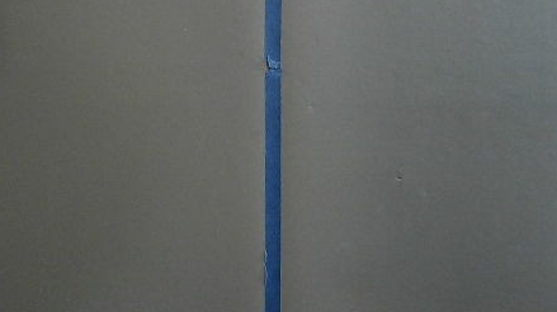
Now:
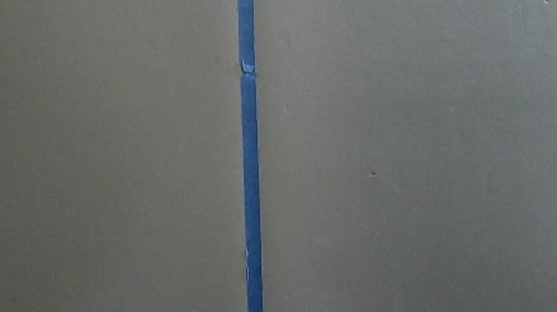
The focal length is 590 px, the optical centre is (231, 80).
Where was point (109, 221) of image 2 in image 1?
[124, 219]
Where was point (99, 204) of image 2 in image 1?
[114, 201]
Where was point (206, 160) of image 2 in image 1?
[226, 159]
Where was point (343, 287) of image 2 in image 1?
[364, 293]
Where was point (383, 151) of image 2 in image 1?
[411, 155]
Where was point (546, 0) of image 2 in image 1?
out of view
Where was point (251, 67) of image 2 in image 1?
[277, 63]
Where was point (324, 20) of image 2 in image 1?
[354, 17]
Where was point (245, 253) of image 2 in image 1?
[264, 255]
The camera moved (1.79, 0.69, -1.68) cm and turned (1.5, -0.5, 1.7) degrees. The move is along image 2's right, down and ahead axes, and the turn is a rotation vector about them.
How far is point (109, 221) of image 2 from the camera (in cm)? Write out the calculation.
Match in image 1: (124, 219)
Lens distortion: small
With the camera's turn undone = (124, 219) rotated by (-1.5, 0.5, -1.7) degrees = (133, 238)
Shift in x = 133 - 109 = 24 px
Pixels from centre = 133 - 231 = -98 px
Depth = (focal length * move right - pixels from centre * move ahead) / shift = (590 * 1.79 - (-98) * (-1.68)) / 24 = (1056.1 - 164.64) / 24 = 891.46 / 24 = 37.1 cm
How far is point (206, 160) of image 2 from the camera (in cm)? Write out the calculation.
Match in image 1: (226, 159)
Lens distortion: small
With the camera's turn undone = (226, 159) rotated by (-1.5, 0.5, -1.7) degrees = (234, 175)
Shift in x = 234 - 206 = 28 px
Pixels from centre = 234 - 231 = 3 px
Depth = (focal length * move right - pixels from centre * move ahead) / shift = (590 * 1.79 - 3 * (-1.68)) / 28 = (1056.1 - (-5.04)) / 28 = 1061.14 / 28 = 37.9 cm
